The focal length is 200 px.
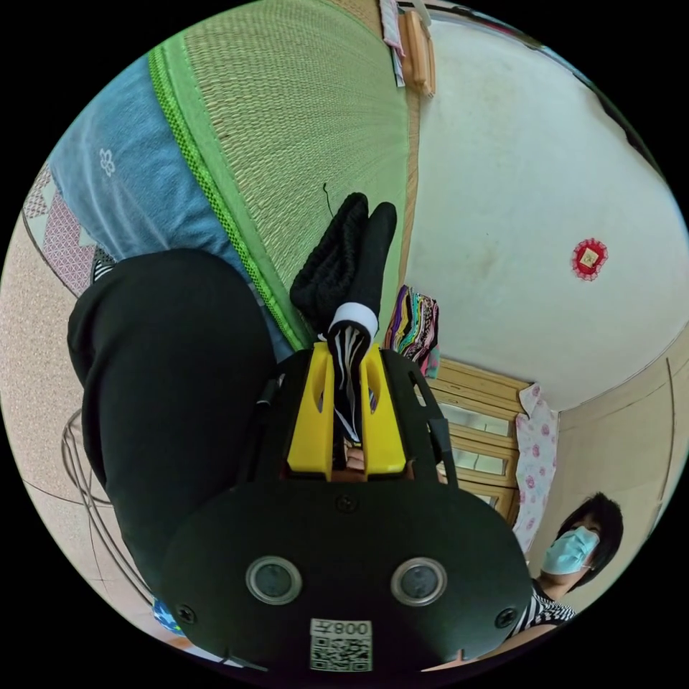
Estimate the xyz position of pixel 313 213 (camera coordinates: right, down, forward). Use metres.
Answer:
(-0.036, -0.148, 0.188)

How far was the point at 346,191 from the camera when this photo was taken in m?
0.23

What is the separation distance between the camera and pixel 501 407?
4.358 feet

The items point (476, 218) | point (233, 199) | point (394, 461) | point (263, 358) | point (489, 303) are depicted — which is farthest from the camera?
point (489, 303)

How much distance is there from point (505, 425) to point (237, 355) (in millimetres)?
1946

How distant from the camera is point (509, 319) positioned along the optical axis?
105.8 cm

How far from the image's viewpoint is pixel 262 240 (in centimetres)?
13.3

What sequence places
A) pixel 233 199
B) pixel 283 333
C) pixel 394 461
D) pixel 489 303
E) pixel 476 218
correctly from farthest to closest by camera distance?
pixel 489 303
pixel 476 218
pixel 283 333
pixel 233 199
pixel 394 461

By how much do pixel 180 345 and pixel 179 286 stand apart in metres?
0.04

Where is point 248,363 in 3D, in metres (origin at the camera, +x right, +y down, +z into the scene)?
(-0.067, 0.009, 0.129)

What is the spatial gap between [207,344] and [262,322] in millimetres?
55

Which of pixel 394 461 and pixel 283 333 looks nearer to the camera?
pixel 394 461

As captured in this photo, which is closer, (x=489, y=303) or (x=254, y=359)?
(x=254, y=359)

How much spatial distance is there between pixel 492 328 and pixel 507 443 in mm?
963

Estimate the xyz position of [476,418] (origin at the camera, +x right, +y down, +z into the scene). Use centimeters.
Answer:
(107.3, 55.4, 140.4)

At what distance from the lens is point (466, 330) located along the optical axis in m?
1.29

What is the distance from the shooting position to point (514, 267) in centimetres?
80.7

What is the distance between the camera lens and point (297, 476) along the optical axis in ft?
0.20

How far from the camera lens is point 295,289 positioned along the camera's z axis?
0.19 meters

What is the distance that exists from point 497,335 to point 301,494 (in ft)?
5.23

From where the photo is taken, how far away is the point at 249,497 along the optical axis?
1.80 inches

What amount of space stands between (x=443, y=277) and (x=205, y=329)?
1.24 meters

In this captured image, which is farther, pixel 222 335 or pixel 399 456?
pixel 222 335
